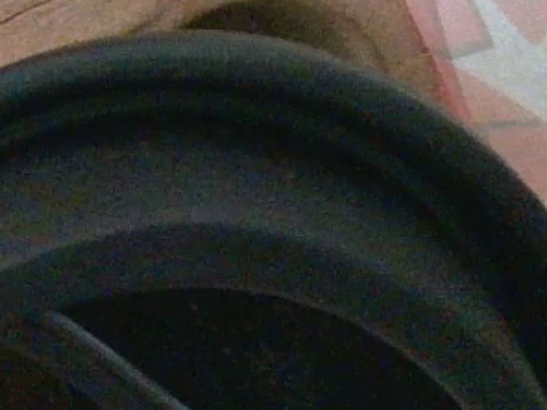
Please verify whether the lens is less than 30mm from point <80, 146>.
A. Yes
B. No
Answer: B
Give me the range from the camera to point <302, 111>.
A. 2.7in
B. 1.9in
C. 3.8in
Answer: A
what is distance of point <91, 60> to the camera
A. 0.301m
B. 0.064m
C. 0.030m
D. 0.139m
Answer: B
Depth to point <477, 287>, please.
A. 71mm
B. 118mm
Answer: A
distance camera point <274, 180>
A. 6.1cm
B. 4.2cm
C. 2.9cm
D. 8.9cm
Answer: A
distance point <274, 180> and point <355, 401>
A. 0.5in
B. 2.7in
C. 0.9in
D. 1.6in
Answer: C
